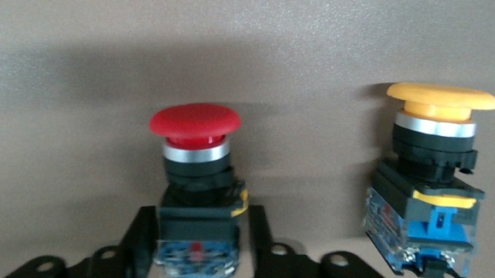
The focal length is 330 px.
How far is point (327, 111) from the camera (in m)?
0.156
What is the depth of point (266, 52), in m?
0.153
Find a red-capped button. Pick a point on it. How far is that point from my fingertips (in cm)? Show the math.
Where the fingertips would meet: pixel (201, 222), depth ≈ 16.4 cm
Red-capped button: pixel (191, 126), depth ≈ 12.9 cm
Forward = object depth - fingertip depth = 12.9 - 16.4 = -3.5 cm
Right of the fingertips ≈ -0.1 cm
Down from the fingertips ≈ -5.0 cm
Distance = √(forward² + right² + down²) = √((-3.5)² + (-0.1)² + (-5.0)²) = 6.1 cm
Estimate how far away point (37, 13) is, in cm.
15.3
